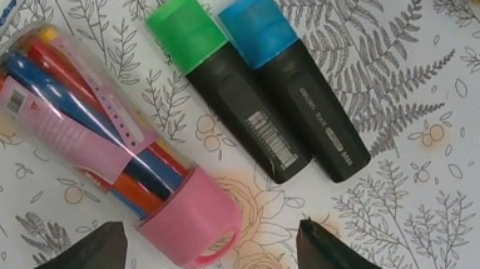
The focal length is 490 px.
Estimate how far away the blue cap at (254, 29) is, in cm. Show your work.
True size ≈ 2.6 cm
Edge pixels: (235, 42), (281, 12)
Size in pixels = √((281 - 235)² + (42 - 12)²) = 55 px
Depth = focal length · true size / size in pixels = 490 · 2.6 / 55 = 23.2 cm
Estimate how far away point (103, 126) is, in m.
0.207
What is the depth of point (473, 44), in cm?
26.0
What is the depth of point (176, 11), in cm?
22.9
